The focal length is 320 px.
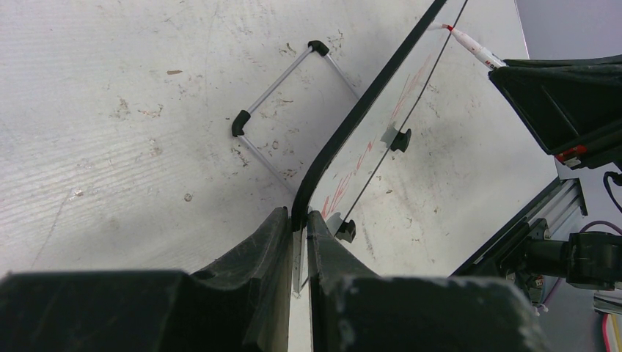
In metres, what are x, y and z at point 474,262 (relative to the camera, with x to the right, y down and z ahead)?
(0.259, 0.128, 0.492)

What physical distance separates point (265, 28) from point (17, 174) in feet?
0.81

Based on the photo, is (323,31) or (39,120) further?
(323,31)

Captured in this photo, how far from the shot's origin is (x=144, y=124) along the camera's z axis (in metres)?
0.26

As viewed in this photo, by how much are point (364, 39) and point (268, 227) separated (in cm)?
36.2

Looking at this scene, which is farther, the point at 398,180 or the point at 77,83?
the point at 398,180

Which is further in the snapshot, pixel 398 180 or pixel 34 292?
pixel 398 180

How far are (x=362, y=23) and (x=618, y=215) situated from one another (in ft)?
2.42

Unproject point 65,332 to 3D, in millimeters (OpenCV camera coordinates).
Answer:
(-24, 15, 30)

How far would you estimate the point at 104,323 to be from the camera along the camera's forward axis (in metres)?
0.03

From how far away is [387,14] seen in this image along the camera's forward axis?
0.43 m

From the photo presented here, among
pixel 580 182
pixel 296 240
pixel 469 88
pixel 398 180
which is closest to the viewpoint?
pixel 296 240

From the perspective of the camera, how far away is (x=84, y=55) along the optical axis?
241 millimetres

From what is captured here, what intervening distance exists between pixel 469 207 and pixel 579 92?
0.952 ft

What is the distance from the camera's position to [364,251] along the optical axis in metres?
0.37

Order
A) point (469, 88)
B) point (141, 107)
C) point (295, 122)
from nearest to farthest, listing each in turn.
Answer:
point (141, 107) < point (295, 122) < point (469, 88)

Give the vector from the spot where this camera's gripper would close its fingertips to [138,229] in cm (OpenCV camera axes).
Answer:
(-13.1, 2.2, 10.1)

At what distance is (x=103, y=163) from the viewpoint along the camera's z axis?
0.793 feet

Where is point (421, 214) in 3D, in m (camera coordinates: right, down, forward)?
(0.154, 0.047, 0.434)

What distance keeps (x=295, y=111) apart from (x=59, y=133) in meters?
0.20

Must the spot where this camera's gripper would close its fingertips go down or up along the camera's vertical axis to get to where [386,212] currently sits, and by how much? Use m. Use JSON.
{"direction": "down", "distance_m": 0.023}

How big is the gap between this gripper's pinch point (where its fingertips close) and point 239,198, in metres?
0.16

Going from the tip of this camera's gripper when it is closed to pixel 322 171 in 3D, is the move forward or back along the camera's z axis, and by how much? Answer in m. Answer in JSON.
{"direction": "back", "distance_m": 0.027}

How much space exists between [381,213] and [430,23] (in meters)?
0.26

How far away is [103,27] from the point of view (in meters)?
0.25

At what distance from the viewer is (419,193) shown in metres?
0.43

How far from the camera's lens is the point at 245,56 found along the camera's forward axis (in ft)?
1.03
